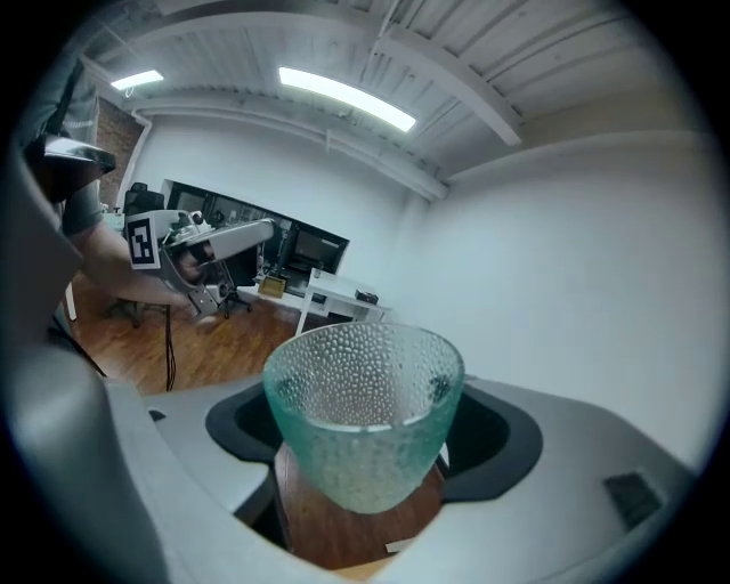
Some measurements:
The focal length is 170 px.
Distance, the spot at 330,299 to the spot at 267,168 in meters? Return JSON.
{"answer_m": 2.27}
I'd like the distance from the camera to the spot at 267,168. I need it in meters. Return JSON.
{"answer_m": 2.06}
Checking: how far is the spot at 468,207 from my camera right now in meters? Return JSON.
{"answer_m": 1.55}
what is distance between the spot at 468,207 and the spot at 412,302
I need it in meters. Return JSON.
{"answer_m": 1.25}
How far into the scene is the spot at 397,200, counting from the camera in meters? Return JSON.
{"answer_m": 2.58}
